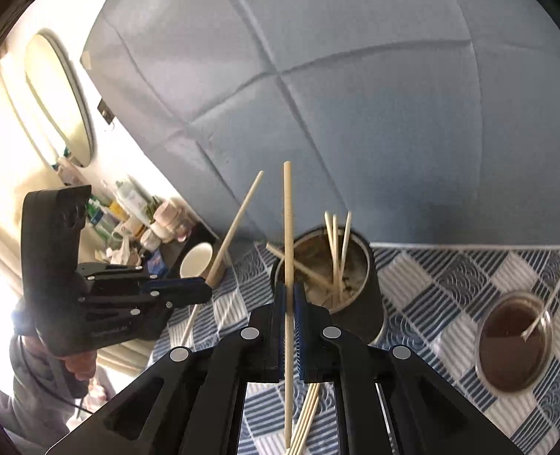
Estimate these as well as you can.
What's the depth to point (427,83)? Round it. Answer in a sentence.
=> In camera coordinates, point (427,83) has a depth of 0.15 metres.
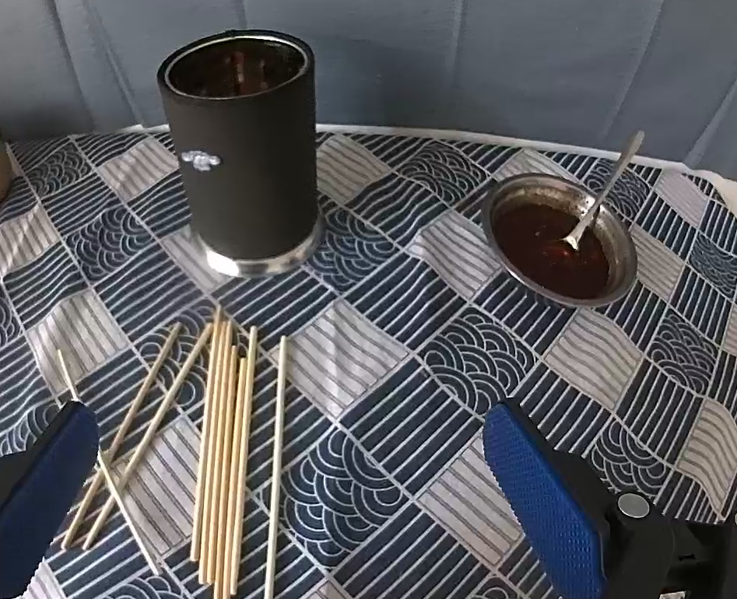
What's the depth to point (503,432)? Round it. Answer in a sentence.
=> In camera coordinates, point (503,432) has a depth of 0.11 metres.
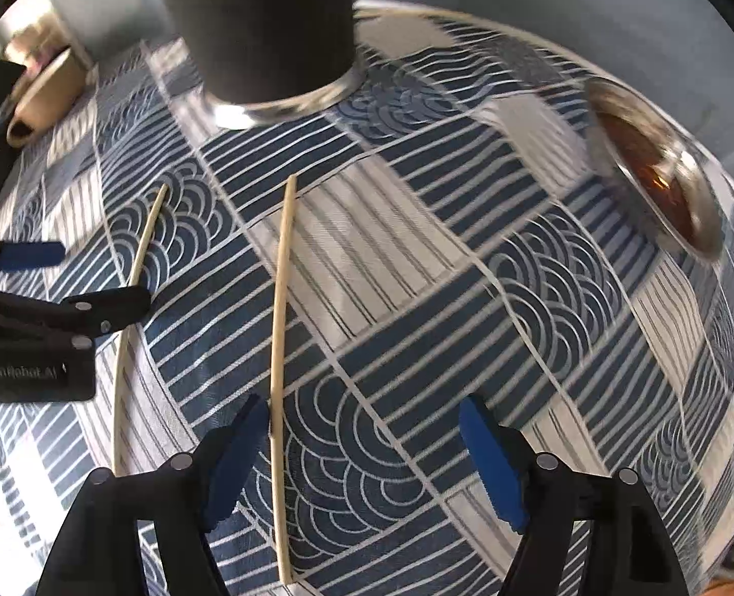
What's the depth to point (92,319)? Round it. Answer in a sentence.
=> In camera coordinates, point (92,319) has a depth of 0.09 metres.
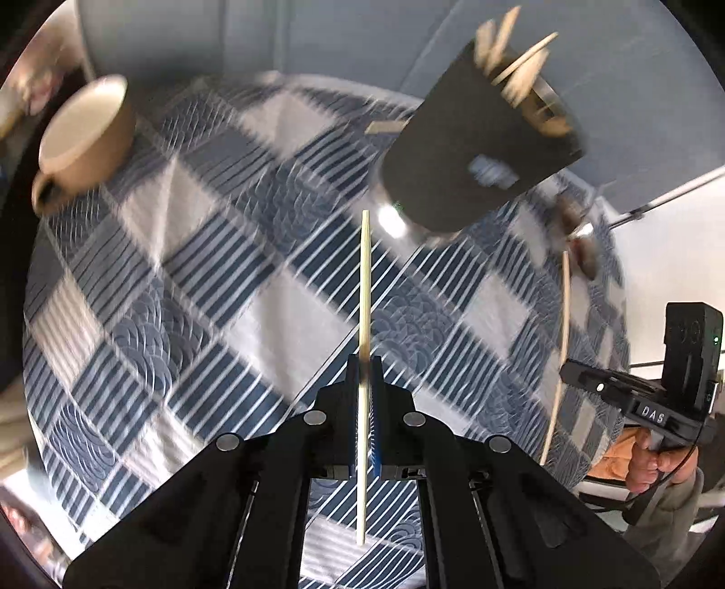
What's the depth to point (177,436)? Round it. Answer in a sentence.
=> In camera coordinates, point (177,436) has a depth of 0.15 metres.
